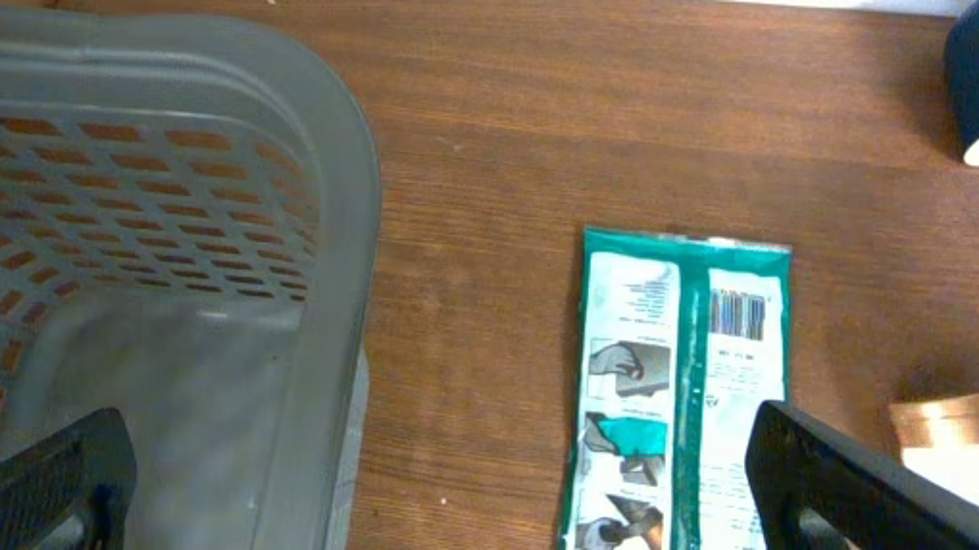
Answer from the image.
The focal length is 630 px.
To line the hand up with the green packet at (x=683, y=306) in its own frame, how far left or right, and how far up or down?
0.161 m right, 0.165 m down
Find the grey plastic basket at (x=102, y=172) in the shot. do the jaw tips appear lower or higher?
lower
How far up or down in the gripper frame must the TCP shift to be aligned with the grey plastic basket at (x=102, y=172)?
0.026 m down
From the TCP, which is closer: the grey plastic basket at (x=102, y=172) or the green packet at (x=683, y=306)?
grey plastic basket
